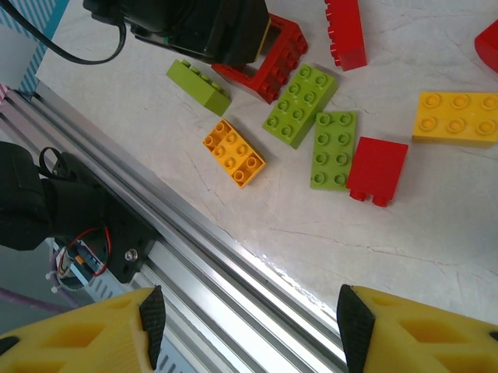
(1) How much should the hand move in the plane normal to the approach direction to point right at the lime brick near x=198, y=86 in metres? Reply in plain English.
Solution: Translate 0.046 metres left and 0.032 metres up.
(2) Verify: TCP axis passes within 0.05 metres of the aluminium rail. (Y/N)
Solution: N
(3) How far to go forward till I'm level with the lime brick near x=198, y=86 in metres? Reply in plain English.
Solution: Something like 0.228 metres.
(4) Robot, is the orange brick near x=234, y=152 under 0.4 metres from your finger tips? (Y/N)
Solution: Y
